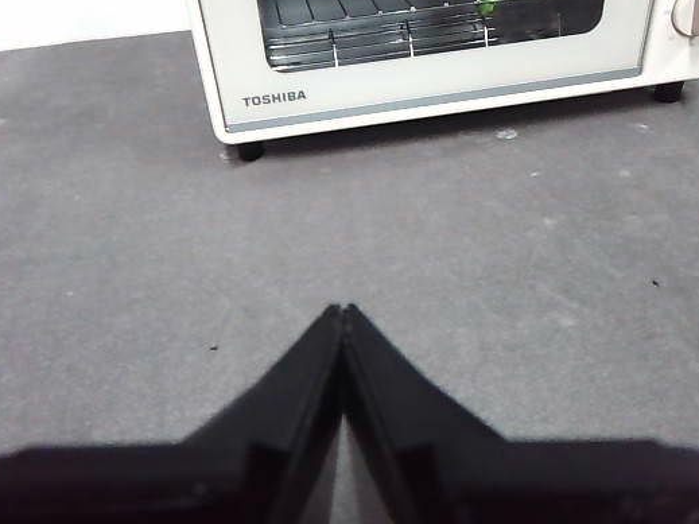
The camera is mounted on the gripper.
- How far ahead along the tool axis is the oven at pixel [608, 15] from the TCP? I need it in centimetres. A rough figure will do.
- Looks like 32 centimetres.
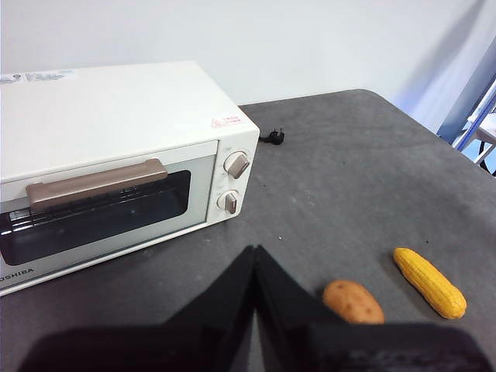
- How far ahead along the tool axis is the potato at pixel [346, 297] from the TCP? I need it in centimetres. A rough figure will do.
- Looks like 29 centimetres.
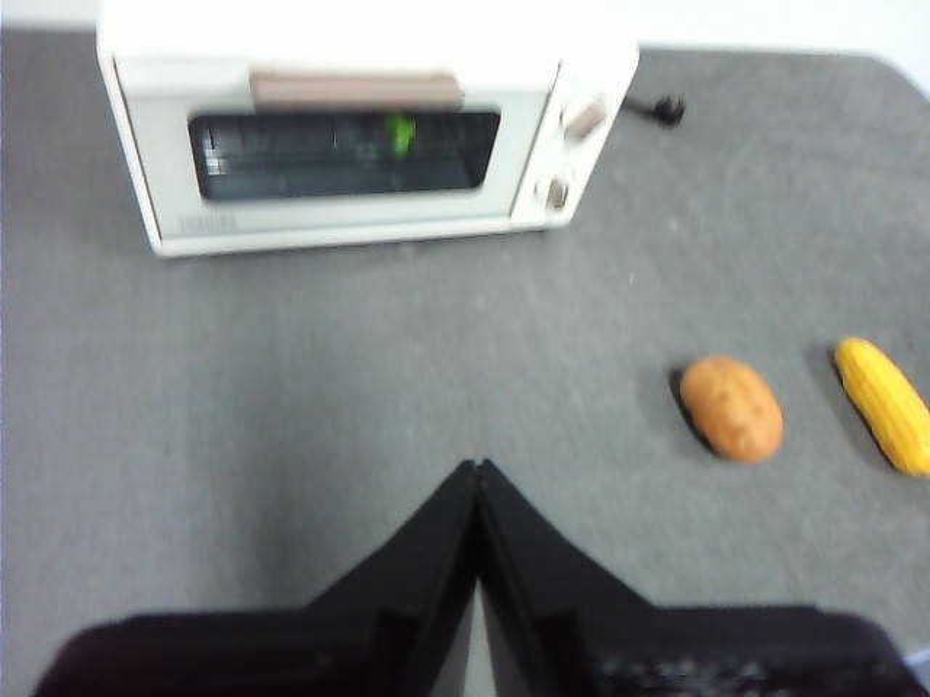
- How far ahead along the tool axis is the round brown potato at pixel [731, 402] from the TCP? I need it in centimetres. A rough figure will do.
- Looks like 36 centimetres.
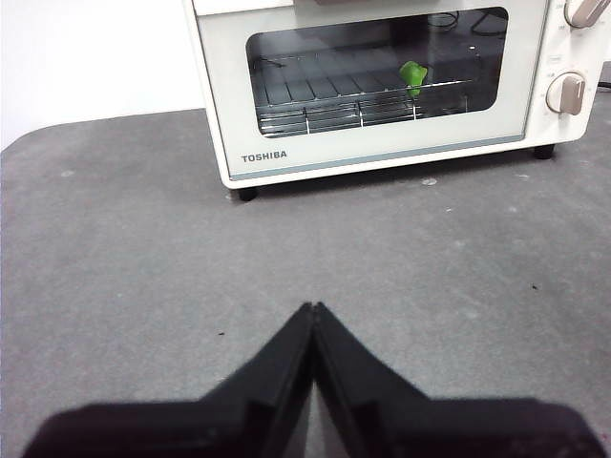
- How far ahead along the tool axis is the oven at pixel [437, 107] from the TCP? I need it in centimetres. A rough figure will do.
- Looks like 32 centimetres.
